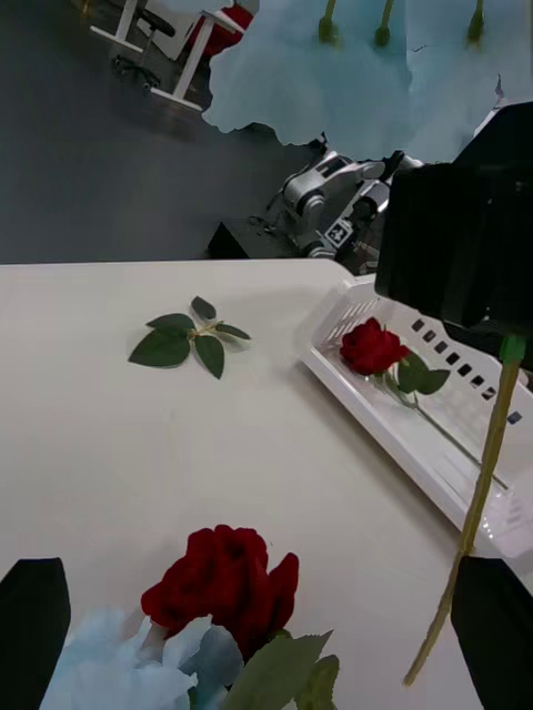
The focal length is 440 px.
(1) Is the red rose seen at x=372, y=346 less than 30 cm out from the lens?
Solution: no
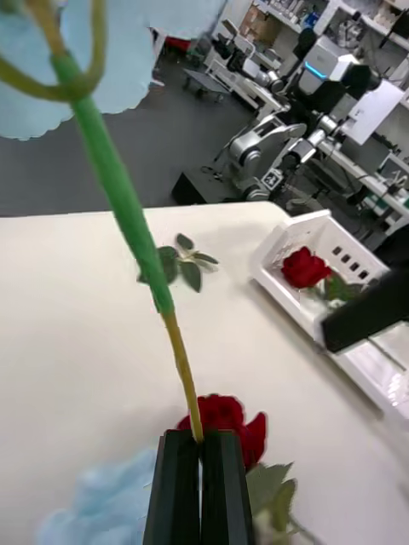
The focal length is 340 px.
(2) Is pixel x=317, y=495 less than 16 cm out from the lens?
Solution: no
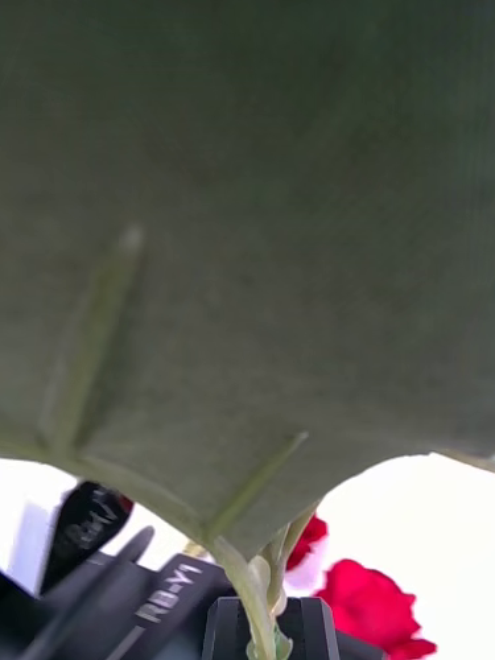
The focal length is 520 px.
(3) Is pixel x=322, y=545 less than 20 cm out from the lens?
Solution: no
